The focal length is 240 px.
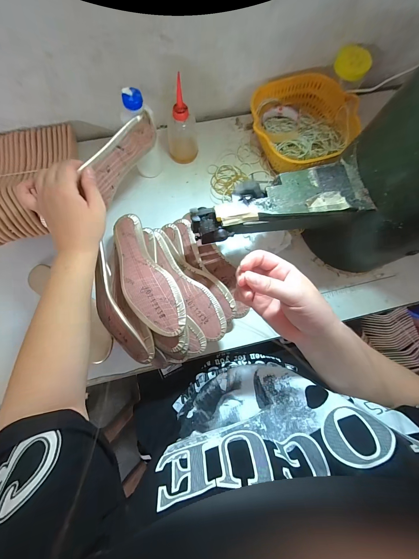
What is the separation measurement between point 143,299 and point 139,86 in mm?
405

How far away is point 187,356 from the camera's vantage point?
1.507 ft

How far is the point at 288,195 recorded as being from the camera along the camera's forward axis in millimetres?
339

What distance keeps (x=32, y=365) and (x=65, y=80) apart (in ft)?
1.566

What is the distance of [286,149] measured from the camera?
1.626ft

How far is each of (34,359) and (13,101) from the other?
0.467 metres

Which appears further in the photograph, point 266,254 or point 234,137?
point 234,137

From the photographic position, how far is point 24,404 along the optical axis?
0.918ft

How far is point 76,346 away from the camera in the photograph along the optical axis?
1.076 feet

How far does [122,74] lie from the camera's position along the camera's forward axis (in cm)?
44.1

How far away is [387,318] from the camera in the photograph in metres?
0.961

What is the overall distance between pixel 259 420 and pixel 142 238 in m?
0.322

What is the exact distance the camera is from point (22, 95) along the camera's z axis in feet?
1.419

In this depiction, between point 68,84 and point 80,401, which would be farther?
point 68,84

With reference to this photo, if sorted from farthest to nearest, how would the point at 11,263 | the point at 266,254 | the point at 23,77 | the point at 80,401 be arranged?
the point at 11,263 → the point at 23,77 → the point at 80,401 → the point at 266,254

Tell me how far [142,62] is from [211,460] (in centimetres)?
60.3

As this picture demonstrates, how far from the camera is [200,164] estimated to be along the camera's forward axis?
0.543m

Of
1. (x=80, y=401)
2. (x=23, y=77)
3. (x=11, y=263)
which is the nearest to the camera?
(x=80, y=401)

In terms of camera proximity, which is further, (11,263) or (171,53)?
(11,263)

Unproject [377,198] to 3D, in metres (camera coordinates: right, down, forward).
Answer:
(0.230, -0.112, 0.332)

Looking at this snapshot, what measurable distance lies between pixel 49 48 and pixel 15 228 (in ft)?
0.975

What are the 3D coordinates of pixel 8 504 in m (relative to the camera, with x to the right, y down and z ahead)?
(-0.172, 0.192, 0.207)

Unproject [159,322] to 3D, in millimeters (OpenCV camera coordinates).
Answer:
(-76, 66, 372)
